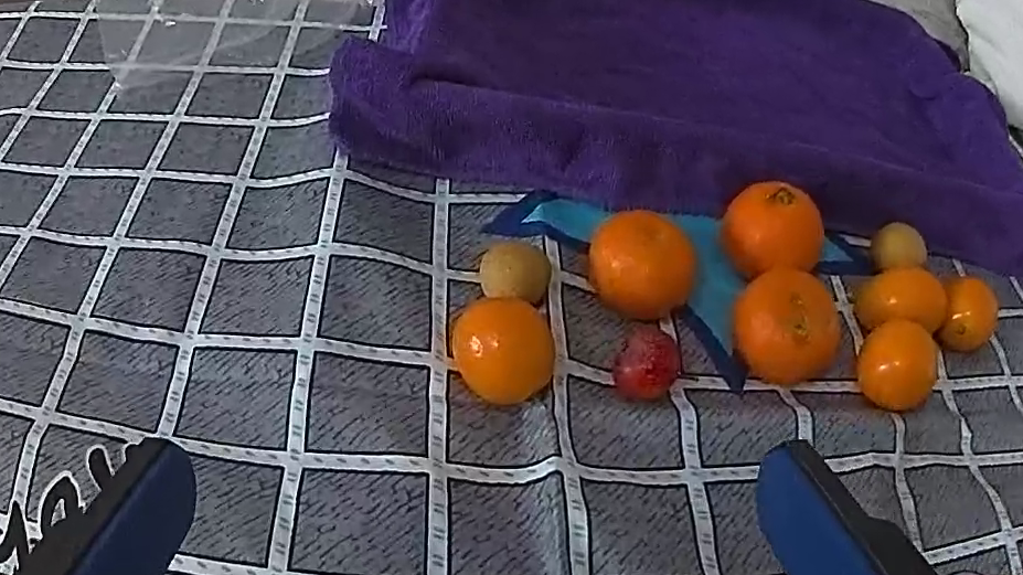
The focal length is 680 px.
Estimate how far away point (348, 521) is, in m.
0.176
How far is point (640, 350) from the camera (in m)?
0.210
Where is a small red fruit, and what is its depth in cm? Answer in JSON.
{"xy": [645, 370], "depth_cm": 20.7}
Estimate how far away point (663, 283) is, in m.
0.226
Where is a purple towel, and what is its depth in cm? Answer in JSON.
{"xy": [534, 55], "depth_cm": 33.6}
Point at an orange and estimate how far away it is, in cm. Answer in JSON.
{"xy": [639, 255], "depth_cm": 22.7}
